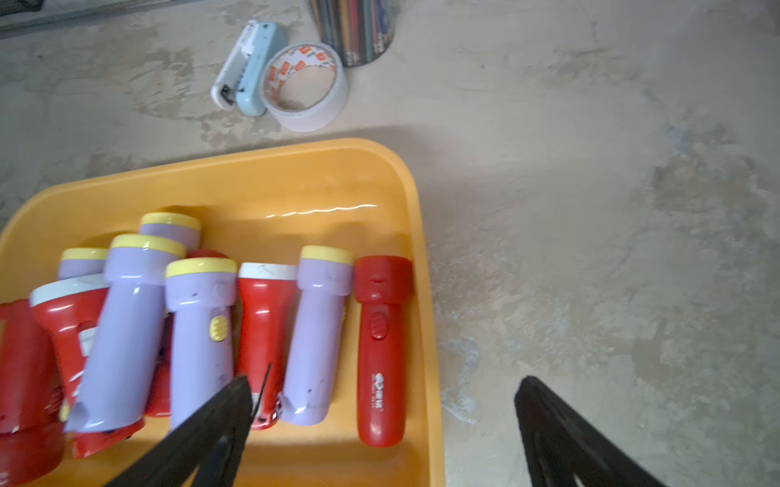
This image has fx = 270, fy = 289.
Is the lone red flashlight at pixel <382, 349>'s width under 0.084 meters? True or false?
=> True
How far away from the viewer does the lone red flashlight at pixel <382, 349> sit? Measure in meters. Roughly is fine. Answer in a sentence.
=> Relative to the camera, the lone red flashlight at pixel <382, 349> sits at a depth of 0.19 meters.
